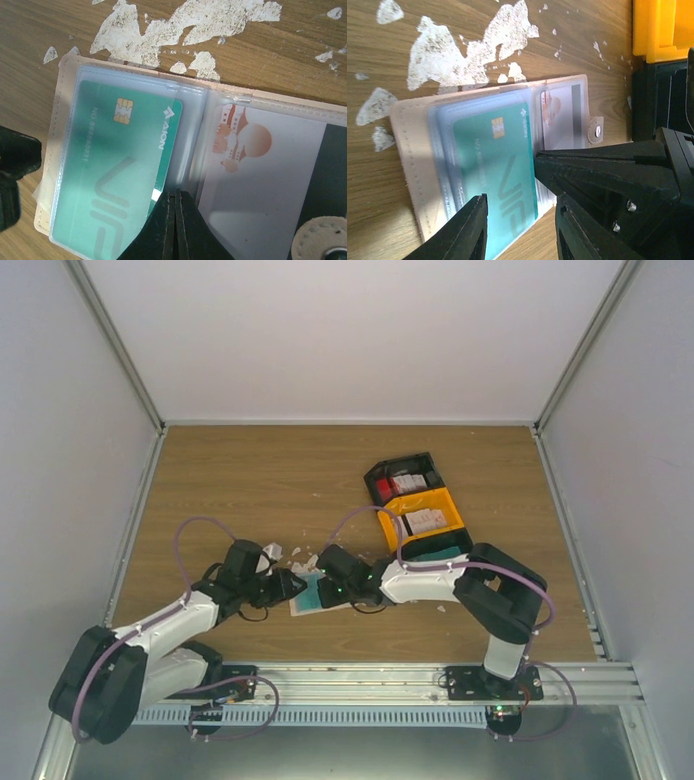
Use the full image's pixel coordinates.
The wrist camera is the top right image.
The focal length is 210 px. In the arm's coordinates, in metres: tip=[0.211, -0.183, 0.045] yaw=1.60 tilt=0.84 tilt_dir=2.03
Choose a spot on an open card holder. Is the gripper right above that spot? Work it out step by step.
Open card holder: at (409, 147)
Where the gripper would land: (485, 191)
Offset right in the image ≈ -0.034 m
Offset up in the image ≈ 0.029 m
Image right, in the arm's axes = (cos(yaw), sin(yaw)) = (cos(1.60), sin(1.60)) = (-0.029, 1.000)
Image up, in the arm's axes = (-sin(yaw), cos(yaw)) = (-1.000, -0.029)
Move = offset right × image right + offset up × image up = -0.034 × (-0.029, 1.000) + 0.029 × (-1.000, -0.029) = (-0.028, -0.035) m
Target = tip + move = (0.211, -0.183) + (-0.028, -0.035) = (0.183, -0.218) m
Length of the move = √((-0.028)² + (-0.035)²) = 0.045 m
Lined up (within 0.02 m)? 0.045 ≥ 0.02, so no
